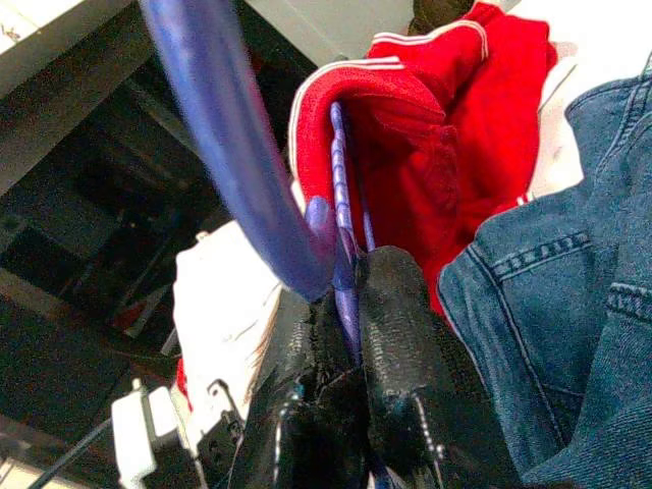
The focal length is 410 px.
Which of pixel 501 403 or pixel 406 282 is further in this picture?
pixel 501 403

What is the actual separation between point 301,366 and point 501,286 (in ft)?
0.628

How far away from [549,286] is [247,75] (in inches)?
8.10

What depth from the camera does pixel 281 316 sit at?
0.236 ft

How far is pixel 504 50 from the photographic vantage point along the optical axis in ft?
1.318

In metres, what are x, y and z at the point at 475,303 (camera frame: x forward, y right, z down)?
(0.226, 0.081, 0.035)

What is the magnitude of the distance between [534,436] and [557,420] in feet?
0.040

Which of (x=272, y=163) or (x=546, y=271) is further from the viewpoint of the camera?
(x=546, y=271)

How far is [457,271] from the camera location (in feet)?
0.797

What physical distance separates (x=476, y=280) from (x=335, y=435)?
19.5cm

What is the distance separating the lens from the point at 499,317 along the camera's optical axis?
0.215 meters

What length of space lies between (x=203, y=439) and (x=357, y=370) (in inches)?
7.62

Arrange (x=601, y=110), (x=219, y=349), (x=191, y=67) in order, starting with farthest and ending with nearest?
(x=219, y=349) → (x=601, y=110) → (x=191, y=67)

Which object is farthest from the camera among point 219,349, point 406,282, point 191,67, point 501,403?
point 219,349

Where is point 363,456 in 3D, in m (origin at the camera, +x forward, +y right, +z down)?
(0.062, 0.005, 0.033)

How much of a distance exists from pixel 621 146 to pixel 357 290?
0.765ft

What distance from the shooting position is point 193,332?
1.220 feet

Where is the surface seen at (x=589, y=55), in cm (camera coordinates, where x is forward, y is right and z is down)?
(40.3, 25.7, -18.1)

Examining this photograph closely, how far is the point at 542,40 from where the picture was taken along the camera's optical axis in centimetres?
40.7

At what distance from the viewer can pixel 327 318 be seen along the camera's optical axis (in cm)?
6.9

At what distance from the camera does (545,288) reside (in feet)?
0.681

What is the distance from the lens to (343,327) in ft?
0.234

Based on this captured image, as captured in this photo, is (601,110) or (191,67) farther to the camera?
(601,110)
